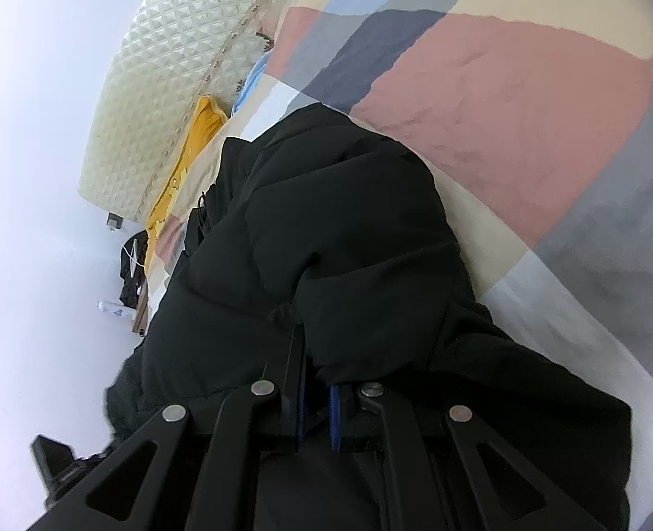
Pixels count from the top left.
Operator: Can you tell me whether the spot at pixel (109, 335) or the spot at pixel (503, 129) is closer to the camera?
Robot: the spot at pixel (503, 129)
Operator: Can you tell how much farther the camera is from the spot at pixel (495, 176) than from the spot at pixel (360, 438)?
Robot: 0.076 m
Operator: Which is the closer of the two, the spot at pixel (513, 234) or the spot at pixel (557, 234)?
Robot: the spot at pixel (557, 234)
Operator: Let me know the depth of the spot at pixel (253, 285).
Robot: 0.134 m
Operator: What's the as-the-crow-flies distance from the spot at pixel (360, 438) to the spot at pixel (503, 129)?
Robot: 0.182 m
